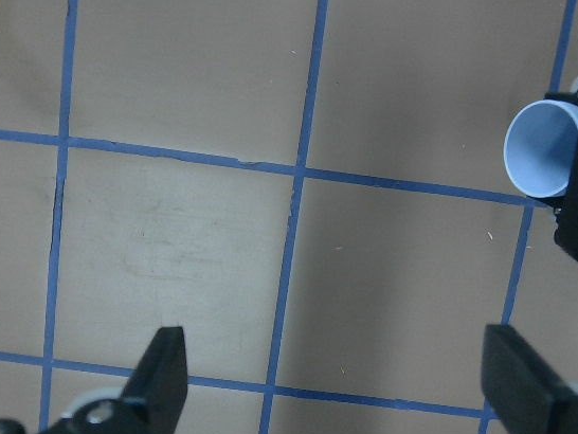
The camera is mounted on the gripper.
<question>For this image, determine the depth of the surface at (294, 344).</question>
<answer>20.2 inches.</answer>
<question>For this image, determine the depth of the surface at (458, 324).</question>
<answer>20.3 inches.</answer>
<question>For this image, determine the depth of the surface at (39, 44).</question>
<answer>18.9 inches.</answer>
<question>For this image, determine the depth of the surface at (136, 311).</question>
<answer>20.0 inches.</answer>
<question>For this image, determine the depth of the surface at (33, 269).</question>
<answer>19.8 inches.</answer>
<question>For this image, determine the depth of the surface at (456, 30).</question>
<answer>19.2 inches.</answer>
